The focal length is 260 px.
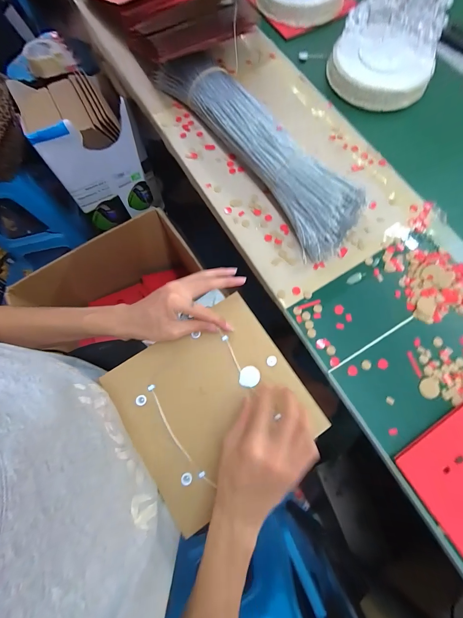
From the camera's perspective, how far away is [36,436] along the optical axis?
0.603 ft

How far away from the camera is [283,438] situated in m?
0.271

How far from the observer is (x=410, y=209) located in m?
0.484

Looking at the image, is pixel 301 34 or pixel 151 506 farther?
pixel 301 34

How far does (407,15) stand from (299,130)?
249 millimetres

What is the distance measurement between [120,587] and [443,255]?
0.593 meters

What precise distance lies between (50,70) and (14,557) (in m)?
1.363

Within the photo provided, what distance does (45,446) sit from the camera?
18.5cm

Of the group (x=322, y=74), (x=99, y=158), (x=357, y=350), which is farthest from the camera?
(x=99, y=158)

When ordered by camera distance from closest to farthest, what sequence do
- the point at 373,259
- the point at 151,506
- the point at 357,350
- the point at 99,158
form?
the point at 151,506, the point at 357,350, the point at 373,259, the point at 99,158

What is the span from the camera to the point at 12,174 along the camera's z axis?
897 millimetres

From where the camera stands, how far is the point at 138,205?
95.6 cm

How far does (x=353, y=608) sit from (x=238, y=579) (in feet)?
2.355

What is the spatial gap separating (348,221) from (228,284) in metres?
0.245

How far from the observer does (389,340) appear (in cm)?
41.9

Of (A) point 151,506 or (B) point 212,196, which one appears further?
(B) point 212,196

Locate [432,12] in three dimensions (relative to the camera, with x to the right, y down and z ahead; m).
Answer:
(0.374, -0.549, 0.489)

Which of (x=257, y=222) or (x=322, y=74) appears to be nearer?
(x=257, y=222)

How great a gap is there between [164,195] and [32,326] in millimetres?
1188

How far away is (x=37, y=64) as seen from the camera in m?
0.921

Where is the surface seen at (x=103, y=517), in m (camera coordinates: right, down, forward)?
(-0.096, 0.156, 0.197)

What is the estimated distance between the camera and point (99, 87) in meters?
0.811

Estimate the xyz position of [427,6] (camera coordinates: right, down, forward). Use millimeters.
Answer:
(356, -549, 478)
